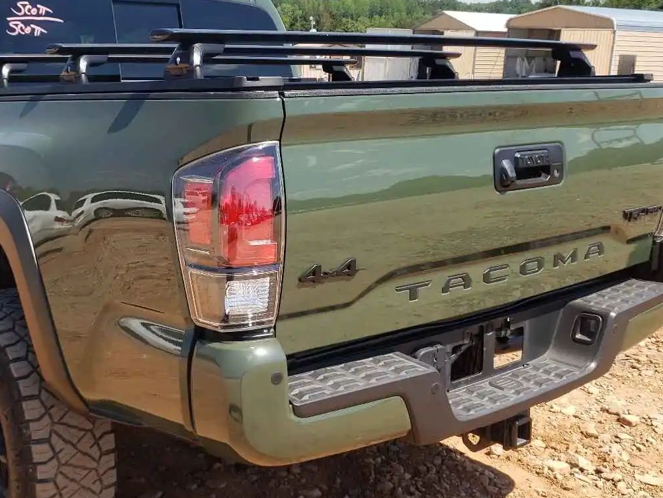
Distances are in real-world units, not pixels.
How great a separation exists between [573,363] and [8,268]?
2.14m

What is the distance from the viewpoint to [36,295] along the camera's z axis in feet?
7.66

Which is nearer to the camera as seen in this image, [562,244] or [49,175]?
[49,175]

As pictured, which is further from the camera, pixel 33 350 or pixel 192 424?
pixel 33 350

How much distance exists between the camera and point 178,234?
6.40 feet

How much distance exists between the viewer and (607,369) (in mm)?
2813

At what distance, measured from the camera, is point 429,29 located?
3486 cm

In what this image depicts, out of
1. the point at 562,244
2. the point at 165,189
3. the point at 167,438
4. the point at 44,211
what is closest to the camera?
the point at 165,189

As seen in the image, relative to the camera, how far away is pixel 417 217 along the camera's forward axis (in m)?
2.25

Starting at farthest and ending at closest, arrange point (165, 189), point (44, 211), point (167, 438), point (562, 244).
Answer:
point (167, 438) → point (562, 244) → point (44, 211) → point (165, 189)

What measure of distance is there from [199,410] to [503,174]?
115 centimetres

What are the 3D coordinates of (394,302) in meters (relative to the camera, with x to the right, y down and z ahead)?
(0.17, 0.15, 2.28)

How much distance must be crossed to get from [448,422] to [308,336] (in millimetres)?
498

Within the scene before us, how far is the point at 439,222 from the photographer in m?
2.31

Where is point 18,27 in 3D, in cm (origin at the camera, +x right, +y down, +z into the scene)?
(-131, -93, 330)

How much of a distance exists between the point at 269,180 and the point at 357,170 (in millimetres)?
278

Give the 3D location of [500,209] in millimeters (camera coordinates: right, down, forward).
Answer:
(501, -117, 2474)

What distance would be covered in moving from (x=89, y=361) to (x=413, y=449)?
1832 mm

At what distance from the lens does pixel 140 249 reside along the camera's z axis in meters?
2.05

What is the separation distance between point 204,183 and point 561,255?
139 cm

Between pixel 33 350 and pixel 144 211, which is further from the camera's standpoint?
pixel 33 350

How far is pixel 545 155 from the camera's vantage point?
2576 mm

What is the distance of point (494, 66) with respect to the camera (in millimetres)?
30559
